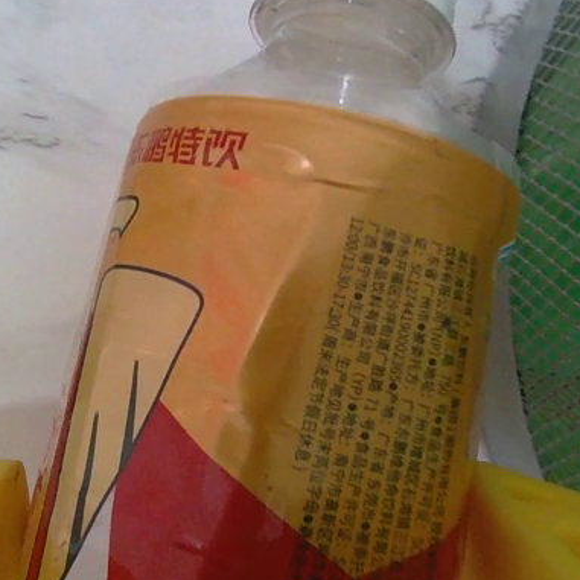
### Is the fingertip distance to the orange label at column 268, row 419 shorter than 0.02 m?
No

